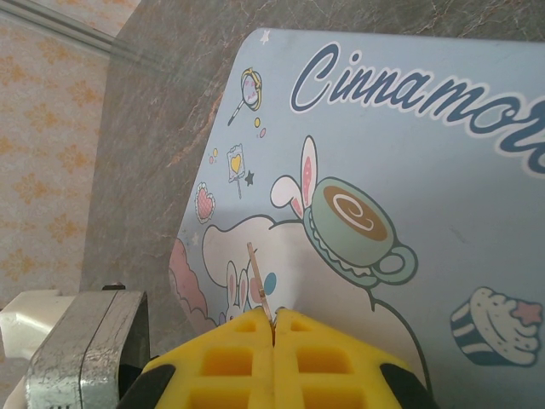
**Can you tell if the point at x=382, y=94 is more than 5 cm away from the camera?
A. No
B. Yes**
B

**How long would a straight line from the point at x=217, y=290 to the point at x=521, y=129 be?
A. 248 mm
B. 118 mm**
B

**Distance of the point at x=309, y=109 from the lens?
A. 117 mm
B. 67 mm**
A

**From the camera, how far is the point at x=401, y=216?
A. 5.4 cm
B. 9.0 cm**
B

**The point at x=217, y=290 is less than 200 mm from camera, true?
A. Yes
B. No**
A

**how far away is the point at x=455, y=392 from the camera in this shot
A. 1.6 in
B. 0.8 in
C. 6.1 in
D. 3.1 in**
D

